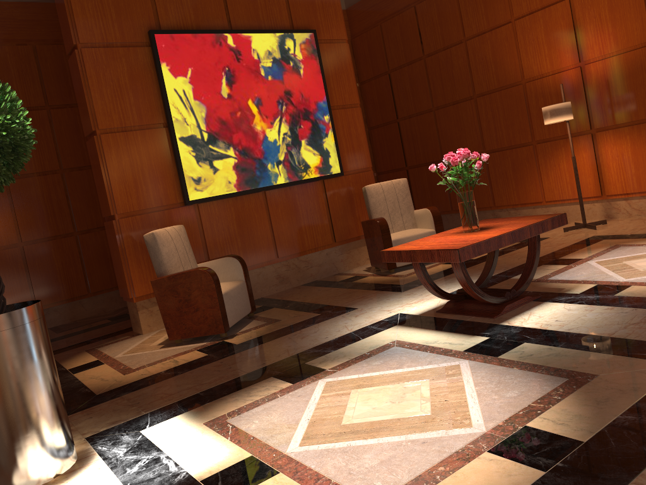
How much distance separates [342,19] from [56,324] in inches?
203

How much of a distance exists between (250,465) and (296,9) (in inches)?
215

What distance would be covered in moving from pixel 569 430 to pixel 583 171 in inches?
214

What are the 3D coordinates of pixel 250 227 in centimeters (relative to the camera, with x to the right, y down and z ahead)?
(-77, 7, 600)

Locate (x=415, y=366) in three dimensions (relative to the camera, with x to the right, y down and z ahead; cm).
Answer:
(50, 80, 305)

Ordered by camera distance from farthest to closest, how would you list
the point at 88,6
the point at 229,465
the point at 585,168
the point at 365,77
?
the point at 365,77
the point at 585,168
the point at 88,6
the point at 229,465

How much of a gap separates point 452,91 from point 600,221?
9.59ft

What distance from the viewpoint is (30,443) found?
8.13 ft

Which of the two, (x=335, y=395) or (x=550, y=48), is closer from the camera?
(x=335, y=395)

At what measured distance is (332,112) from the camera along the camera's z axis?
6.70 meters

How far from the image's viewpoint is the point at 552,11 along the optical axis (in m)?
6.74

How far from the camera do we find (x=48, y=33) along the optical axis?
704 centimetres

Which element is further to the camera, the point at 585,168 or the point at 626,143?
the point at 585,168

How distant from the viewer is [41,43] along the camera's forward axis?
6971mm

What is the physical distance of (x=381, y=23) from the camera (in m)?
9.11

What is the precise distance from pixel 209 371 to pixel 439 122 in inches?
235

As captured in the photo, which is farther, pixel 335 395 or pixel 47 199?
pixel 47 199

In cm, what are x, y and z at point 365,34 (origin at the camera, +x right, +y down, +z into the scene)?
(72, -313, 944)

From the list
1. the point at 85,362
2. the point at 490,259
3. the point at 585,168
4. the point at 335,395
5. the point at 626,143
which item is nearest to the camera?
the point at 335,395

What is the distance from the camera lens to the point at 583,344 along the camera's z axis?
2.88 metres

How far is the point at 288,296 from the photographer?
5818 mm

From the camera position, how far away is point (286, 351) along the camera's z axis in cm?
382

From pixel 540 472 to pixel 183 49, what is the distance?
5.02 metres
